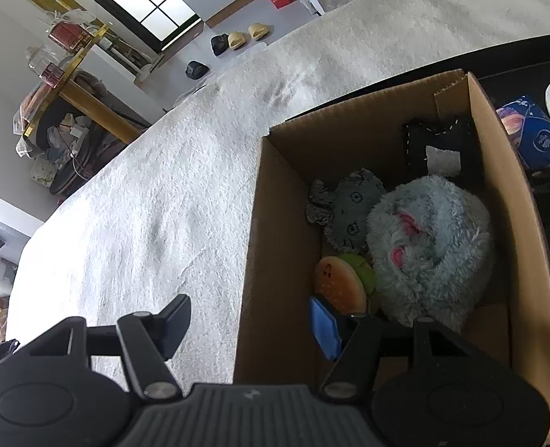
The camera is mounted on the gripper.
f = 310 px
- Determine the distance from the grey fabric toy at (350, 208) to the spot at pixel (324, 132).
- About 2.1 in.
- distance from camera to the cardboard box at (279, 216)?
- 7.1 in.
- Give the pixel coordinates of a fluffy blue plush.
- (428, 249)
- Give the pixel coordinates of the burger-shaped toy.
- (341, 287)
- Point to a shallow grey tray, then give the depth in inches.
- I can't tell, because I don't see any shallow grey tray.
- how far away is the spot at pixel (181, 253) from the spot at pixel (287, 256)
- Looks like 7.7 in.
